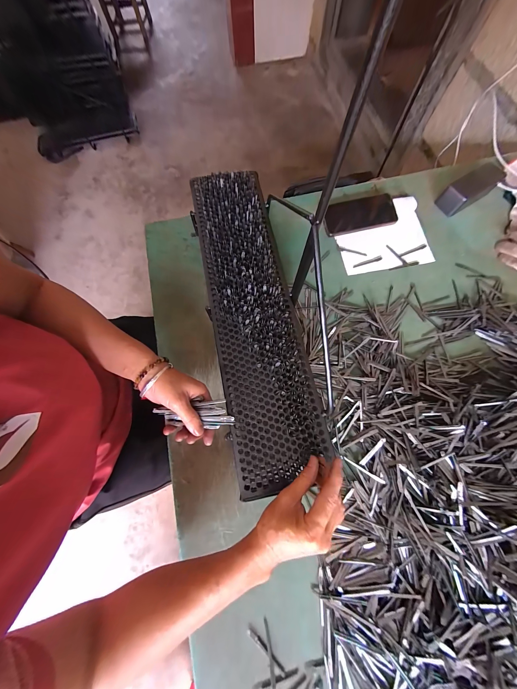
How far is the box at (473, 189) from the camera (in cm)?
52.4
